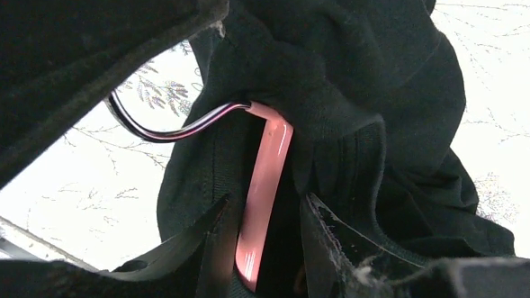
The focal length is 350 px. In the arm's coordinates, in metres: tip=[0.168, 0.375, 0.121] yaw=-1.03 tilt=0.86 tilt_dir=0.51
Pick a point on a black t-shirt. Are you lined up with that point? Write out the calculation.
Black t-shirt: pixel (358, 46)
Going straight down, the gripper lands at: (269, 201)
Error right in the image ≈ 0.037 m
Error up in the image ≈ 0.064 m
Image right, in the arm's axes = (cos(yaw), sin(yaw)) = (cos(-1.03), sin(-1.03)) = (0.515, -0.857)
Image up, in the arm's axes = (-sin(yaw), cos(yaw)) = (0.857, 0.515)
Move = error right × image right + error up × image up = 0.037 × (0.515, -0.857) + 0.064 × (0.857, 0.515) = (0.074, 0.001) m
Goal = tip + move = (0.168, 0.375) + (0.074, 0.001) = (0.242, 0.376) m
Length of the move = √(0.074² + 0.001²) = 0.074 m
Lined up (within 0.02 m)? 0.074 ≥ 0.02, so no
